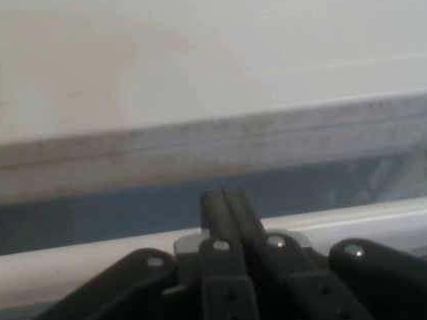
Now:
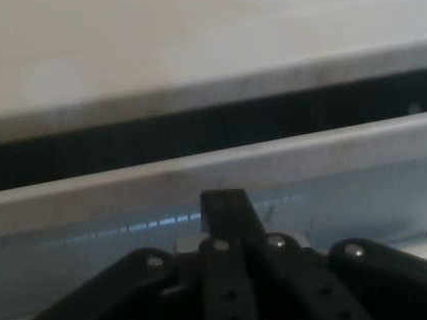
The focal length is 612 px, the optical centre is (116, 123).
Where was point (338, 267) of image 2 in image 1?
on the gripper
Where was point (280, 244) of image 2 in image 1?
on the gripper
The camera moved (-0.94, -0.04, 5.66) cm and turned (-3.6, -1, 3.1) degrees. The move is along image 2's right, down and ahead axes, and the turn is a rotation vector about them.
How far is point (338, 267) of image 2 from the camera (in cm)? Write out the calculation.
In image 1: it moves with the camera, so can't triangulate
Estimated depth ≈ 13.3 cm
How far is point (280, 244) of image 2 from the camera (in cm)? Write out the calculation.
In image 1: it moves with the camera, so can't triangulate
Estimated depth ≈ 13.4 cm
